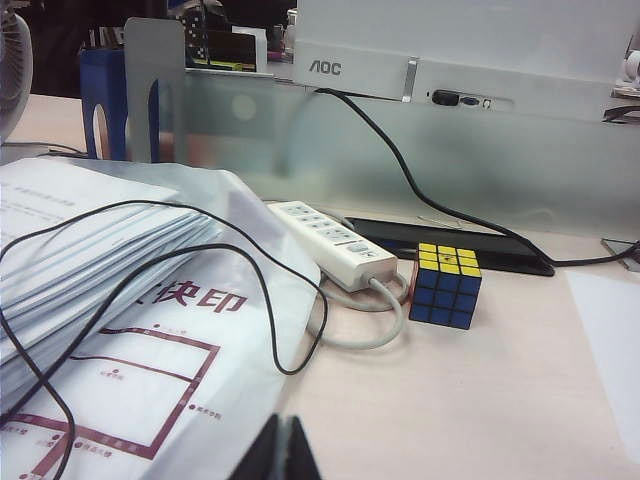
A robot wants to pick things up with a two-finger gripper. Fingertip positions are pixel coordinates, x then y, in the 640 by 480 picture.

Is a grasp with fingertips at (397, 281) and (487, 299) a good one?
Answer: Yes

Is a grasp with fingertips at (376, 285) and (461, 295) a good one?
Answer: No

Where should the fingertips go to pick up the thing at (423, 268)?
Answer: [[401, 279], [482, 292]]

